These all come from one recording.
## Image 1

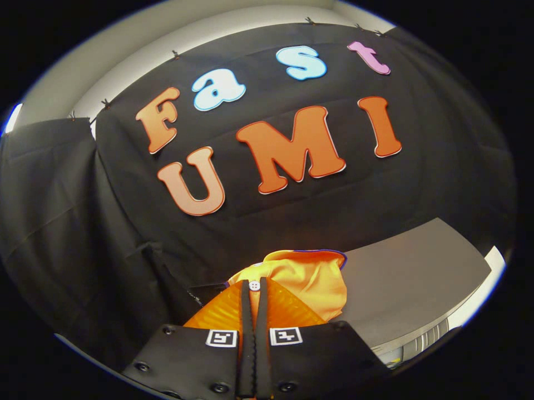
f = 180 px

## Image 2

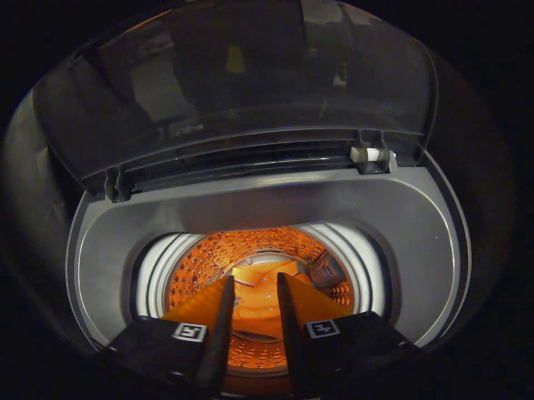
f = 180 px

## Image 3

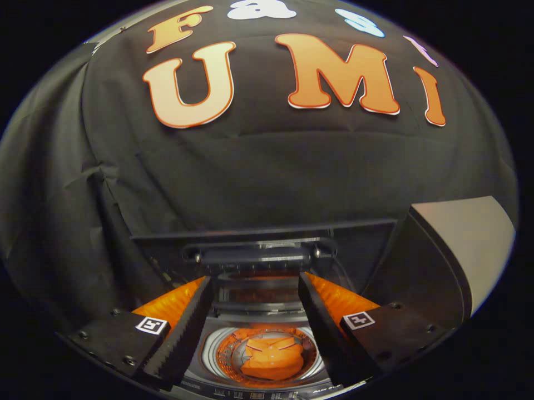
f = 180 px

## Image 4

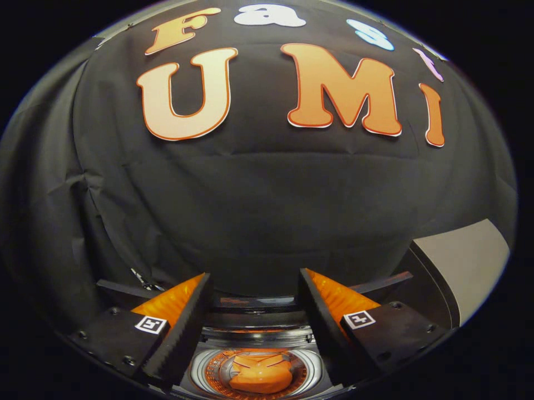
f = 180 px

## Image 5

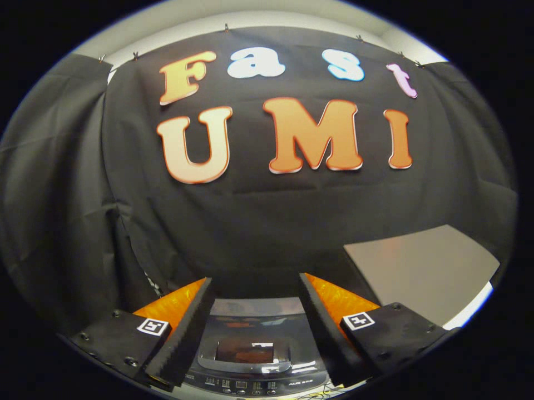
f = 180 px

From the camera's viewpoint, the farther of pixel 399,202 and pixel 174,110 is pixel 399,202.
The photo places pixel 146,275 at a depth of 64 cm.
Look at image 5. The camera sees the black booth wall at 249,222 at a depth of 69 cm.
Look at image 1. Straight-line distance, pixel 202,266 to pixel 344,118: 110 cm.
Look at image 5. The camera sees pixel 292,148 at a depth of 62 cm.
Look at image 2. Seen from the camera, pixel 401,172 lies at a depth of 13 cm.
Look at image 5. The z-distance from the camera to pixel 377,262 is 30 cm.
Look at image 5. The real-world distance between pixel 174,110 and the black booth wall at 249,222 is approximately 62 cm.
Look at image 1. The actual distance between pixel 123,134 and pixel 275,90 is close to 84 cm.
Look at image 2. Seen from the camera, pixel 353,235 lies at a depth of 18 cm.
